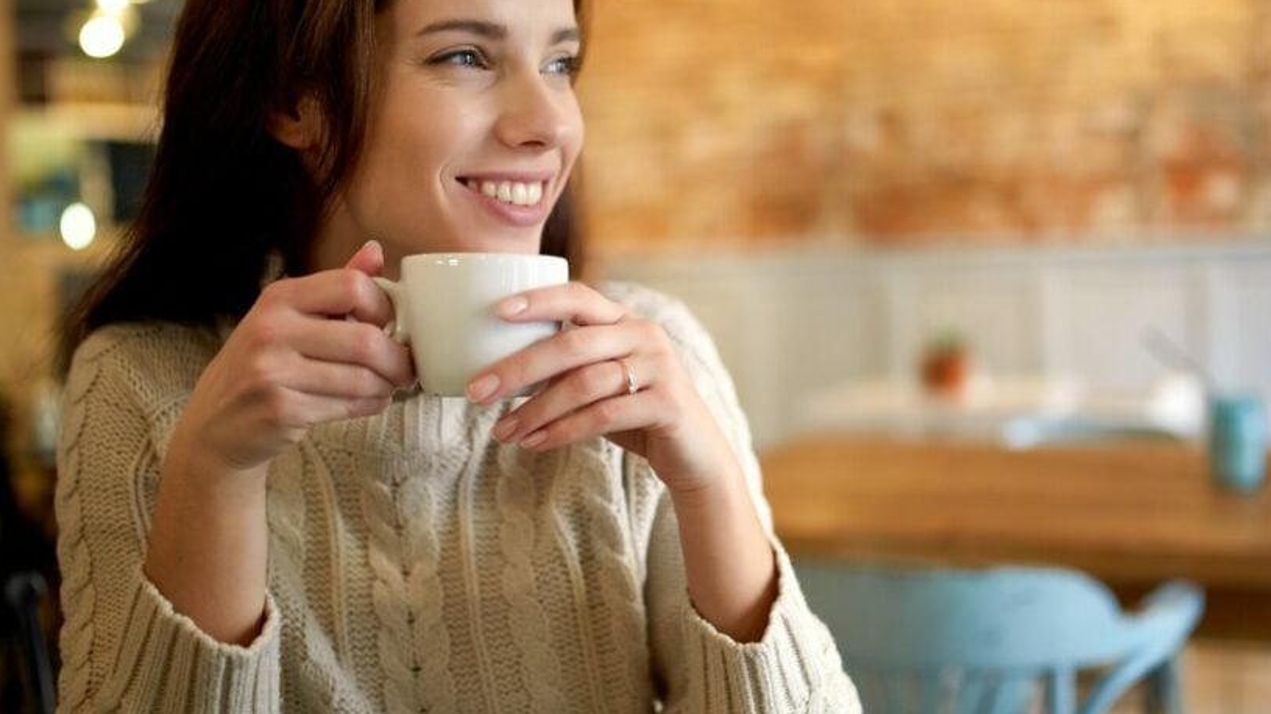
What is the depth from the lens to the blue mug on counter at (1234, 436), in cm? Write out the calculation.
Edge pixels: (1237, 391), (1237, 493)
Actual size across the line of sight ~ 16.7 cm
Size in the image = 493 - 391 = 102 px
Focal length ~ 1340 px
Distance = focal length * actual size / size in the image = 1340 * 16.7 / 102 = 219.4 cm
